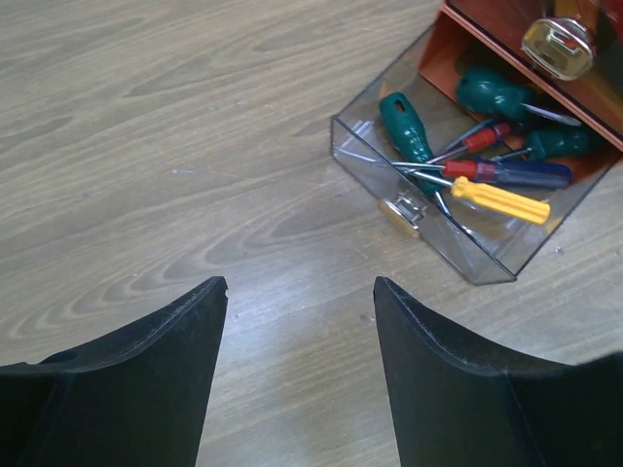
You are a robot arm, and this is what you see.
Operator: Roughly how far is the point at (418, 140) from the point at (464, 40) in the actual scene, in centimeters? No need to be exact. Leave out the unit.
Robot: 11
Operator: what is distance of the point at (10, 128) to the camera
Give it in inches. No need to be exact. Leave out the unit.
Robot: 13
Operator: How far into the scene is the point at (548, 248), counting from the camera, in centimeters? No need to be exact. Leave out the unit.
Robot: 31
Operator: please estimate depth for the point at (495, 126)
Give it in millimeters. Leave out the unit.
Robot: 294
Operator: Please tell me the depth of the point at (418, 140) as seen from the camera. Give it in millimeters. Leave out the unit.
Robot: 295
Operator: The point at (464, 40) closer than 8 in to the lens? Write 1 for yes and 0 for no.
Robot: 0
